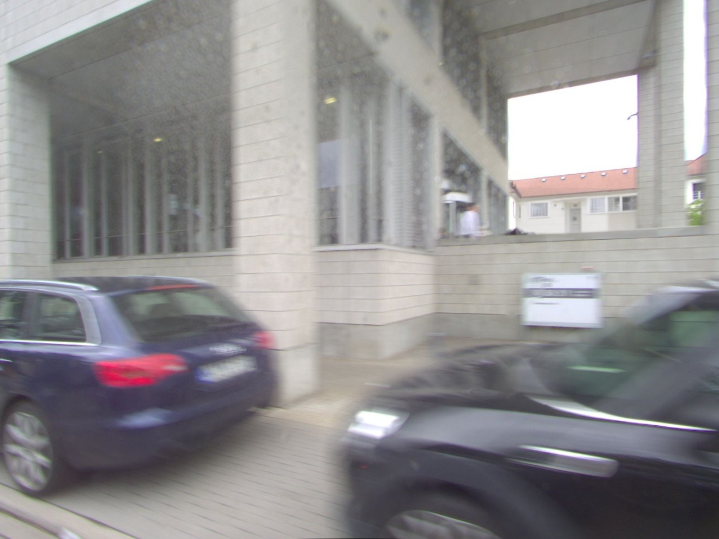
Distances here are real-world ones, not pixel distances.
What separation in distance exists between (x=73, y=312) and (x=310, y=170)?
9.70ft

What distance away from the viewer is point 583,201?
62.4 meters

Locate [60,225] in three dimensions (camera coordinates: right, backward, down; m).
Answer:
(-9.05, -13.24, -1.28)

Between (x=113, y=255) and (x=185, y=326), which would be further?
(x=113, y=255)

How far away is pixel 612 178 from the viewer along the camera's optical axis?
66018 mm

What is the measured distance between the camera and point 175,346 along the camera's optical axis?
4228 mm

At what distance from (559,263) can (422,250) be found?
2.62 metres

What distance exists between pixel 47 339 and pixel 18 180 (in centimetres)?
580

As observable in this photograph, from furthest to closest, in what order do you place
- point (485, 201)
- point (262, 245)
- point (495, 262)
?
point (485, 201), point (495, 262), point (262, 245)

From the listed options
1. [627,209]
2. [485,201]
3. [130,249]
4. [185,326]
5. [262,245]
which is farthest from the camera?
[627,209]

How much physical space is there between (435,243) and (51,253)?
24.2 feet

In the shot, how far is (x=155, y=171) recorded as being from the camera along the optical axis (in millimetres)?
9642

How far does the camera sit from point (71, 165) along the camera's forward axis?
1165 centimetres

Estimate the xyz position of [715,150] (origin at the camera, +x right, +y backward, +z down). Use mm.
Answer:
(5964, -7549, -1926)

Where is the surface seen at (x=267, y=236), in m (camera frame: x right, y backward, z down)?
(-1.00, -4.80, -0.34)

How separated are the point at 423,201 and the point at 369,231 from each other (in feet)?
7.98

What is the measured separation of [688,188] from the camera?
39.8 ft

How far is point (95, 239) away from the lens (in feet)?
34.9

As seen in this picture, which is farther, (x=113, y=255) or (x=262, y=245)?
(x=113, y=255)

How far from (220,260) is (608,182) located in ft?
230

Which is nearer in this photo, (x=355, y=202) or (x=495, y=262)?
(x=355, y=202)

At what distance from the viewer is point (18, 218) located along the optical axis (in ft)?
24.0

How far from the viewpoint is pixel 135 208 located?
32.3ft
